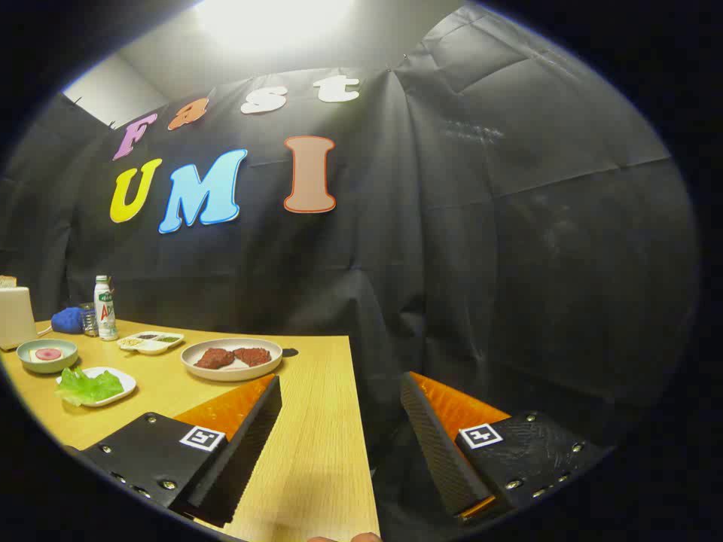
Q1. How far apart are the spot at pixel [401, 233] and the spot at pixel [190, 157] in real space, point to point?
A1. Approximately 71.5 cm

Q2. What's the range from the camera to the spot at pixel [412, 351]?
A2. Approximately 58.0 cm

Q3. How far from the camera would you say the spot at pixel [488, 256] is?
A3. Approximately 55.7 cm

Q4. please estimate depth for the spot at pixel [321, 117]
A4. Approximately 60.2 cm

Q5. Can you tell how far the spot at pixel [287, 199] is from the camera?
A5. Approximately 57.3 cm

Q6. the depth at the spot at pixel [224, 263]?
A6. Approximately 55.8 cm

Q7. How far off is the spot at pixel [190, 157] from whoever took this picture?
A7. Approximately 56.7 cm

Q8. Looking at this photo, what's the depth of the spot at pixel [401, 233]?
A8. Approximately 58.8 cm

